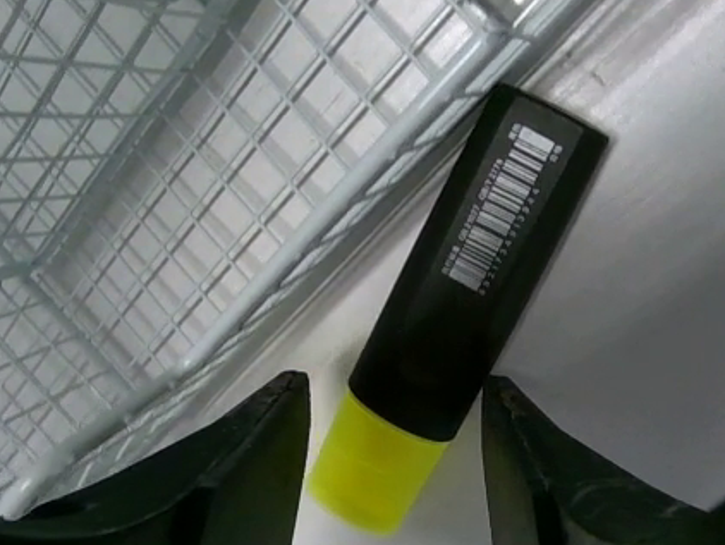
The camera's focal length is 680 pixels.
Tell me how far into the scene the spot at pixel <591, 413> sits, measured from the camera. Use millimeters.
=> 144
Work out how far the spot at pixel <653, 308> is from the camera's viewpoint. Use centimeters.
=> 13.4
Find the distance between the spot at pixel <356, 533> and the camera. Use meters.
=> 0.180
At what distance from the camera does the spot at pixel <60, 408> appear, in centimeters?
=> 20.8
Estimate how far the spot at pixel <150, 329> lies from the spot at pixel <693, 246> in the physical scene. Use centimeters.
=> 13.9
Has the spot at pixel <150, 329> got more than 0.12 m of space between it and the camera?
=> Yes
